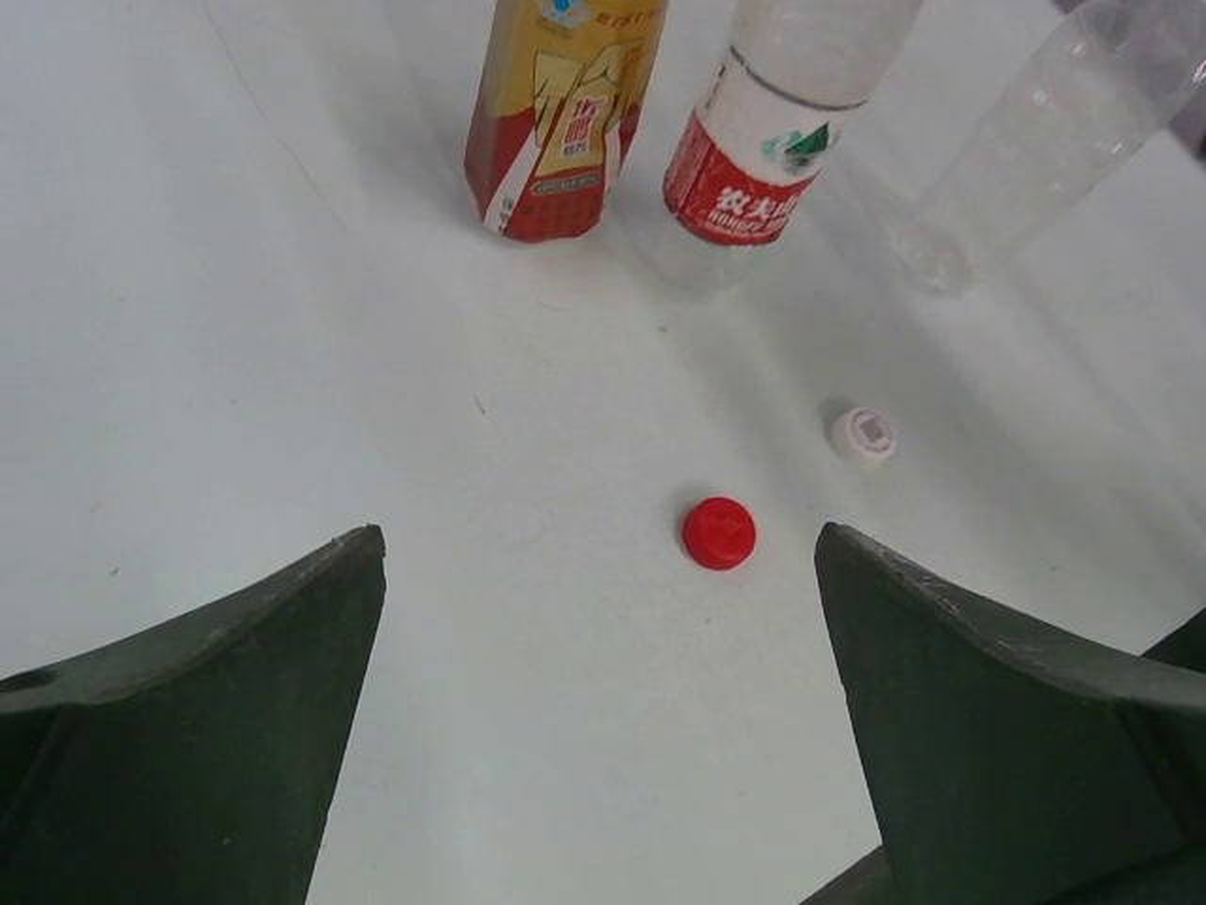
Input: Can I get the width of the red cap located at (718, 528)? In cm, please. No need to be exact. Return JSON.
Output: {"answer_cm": 3}
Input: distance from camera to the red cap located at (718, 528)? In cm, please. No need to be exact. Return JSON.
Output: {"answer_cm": 32}
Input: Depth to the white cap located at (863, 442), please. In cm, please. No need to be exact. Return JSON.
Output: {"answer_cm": 36}
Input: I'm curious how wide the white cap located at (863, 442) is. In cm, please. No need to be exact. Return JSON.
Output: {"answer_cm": 3}
